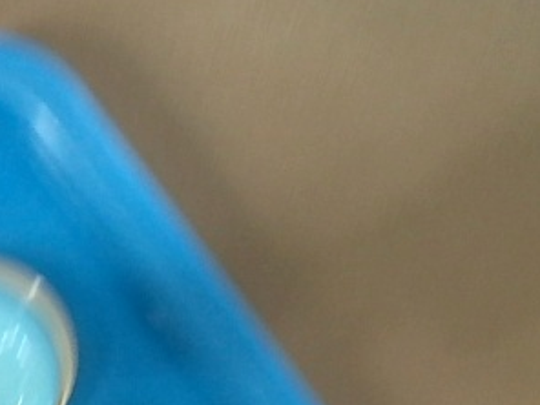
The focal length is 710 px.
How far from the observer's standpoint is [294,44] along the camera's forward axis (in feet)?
0.707

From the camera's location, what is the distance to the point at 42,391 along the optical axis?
7.30 inches

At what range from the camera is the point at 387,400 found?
9.04 inches

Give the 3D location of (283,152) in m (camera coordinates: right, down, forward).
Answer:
(0.003, -0.015, 0.218)

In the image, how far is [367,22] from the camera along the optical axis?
0.218 meters

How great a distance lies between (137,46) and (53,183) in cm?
4.8

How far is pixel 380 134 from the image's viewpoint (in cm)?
22.1

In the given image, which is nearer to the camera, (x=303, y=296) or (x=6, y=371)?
(x=6, y=371)

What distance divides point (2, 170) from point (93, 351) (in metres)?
0.062

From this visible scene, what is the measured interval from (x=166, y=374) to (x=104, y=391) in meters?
0.020

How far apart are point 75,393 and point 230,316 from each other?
64 millimetres

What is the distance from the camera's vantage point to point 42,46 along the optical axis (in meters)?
0.206

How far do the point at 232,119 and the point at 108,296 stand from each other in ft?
0.217

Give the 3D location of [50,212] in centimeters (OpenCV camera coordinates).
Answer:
(-6.7, 0.3, 20.8)

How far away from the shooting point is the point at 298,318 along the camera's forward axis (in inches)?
8.79

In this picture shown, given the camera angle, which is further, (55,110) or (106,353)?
(106,353)

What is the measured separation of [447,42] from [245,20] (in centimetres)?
6.1

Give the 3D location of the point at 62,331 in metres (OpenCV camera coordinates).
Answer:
(-0.062, 0.038, 0.203)

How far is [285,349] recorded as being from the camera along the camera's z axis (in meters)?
0.224

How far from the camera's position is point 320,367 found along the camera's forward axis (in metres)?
0.226

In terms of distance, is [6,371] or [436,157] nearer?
[6,371]
